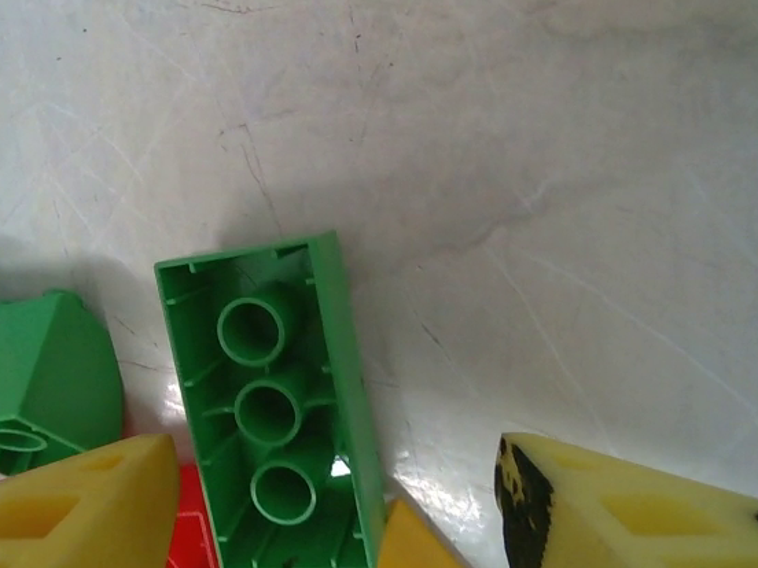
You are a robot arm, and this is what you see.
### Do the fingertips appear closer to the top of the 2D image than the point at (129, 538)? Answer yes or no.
yes

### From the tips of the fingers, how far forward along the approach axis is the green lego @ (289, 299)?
approximately 2.4 centimetres

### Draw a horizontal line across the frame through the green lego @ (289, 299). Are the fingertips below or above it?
below

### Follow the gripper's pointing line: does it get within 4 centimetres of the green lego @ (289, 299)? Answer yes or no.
yes

